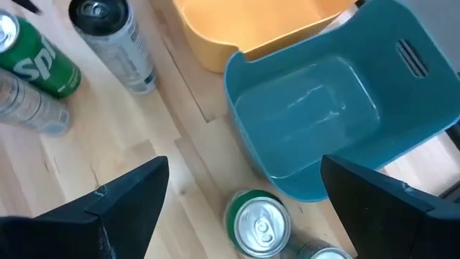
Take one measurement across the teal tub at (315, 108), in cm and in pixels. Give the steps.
True size ~ 19.3 cm
Edge pixels: (311, 37), (382, 167)
Size in pixels = sqrt((382 - 311)**2 + (167 - 37)**2) = 148 px
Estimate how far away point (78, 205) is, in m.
0.062
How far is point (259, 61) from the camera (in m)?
0.312
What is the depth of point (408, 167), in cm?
37.9
